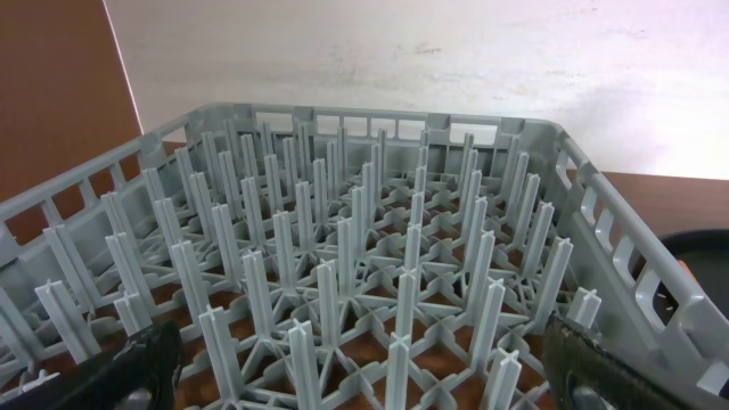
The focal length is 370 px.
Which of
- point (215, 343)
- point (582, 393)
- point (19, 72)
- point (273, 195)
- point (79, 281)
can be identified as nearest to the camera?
point (582, 393)

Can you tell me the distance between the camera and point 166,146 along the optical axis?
19.33 inches

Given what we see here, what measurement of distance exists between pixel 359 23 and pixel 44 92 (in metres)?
0.45

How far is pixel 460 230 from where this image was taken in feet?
1.39

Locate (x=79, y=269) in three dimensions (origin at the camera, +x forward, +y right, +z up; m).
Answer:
(0.313, -0.245, -0.054)

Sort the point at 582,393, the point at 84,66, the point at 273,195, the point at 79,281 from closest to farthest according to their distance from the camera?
the point at 582,393
the point at 79,281
the point at 273,195
the point at 84,66

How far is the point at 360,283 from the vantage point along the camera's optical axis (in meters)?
0.34

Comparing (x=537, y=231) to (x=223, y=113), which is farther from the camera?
(x=223, y=113)

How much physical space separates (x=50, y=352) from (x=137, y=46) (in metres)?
0.53

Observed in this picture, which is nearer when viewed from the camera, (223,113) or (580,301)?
(580,301)

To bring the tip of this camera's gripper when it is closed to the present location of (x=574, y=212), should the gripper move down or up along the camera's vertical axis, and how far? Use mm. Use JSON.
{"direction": "up", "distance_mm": 27}

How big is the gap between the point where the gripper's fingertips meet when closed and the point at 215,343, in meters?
0.15

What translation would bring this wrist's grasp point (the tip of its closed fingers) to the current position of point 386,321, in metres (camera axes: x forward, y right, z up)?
(0.205, 0.018, -0.061)

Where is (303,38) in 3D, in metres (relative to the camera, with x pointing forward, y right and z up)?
(0.562, -0.094, 0.255)

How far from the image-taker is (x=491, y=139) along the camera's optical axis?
1.709ft

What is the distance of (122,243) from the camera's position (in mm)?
266

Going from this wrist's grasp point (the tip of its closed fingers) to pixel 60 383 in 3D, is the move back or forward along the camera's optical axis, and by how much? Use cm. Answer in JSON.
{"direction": "back", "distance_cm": 3.2}

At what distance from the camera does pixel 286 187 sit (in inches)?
19.43

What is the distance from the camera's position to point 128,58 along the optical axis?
63.1 cm

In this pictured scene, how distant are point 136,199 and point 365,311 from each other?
0.922ft

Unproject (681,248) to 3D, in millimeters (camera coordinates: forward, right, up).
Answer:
(388, 336, -46)

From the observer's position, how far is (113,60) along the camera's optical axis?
0.62 metres

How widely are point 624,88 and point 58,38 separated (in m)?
0.80

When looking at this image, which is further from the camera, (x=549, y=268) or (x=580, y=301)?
(x=549, y=268)

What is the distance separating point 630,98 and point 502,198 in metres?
0.25

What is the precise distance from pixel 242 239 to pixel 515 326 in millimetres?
281

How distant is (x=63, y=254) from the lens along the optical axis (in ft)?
0.99
